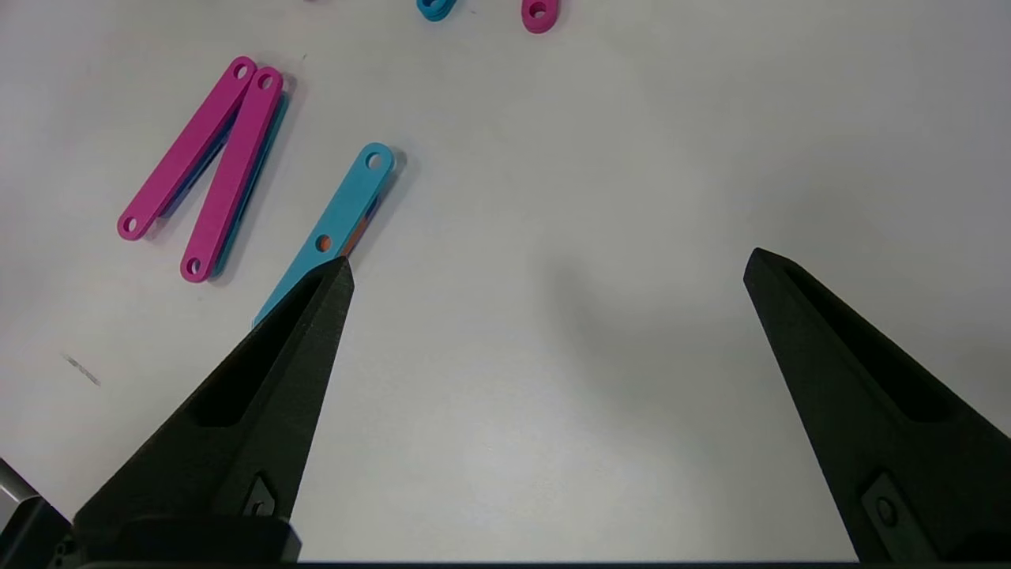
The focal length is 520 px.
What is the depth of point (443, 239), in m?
0.26
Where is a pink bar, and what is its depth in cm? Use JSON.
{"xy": [216, 111], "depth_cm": 29.7}
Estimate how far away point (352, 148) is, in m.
0.28
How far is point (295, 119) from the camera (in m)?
0.30
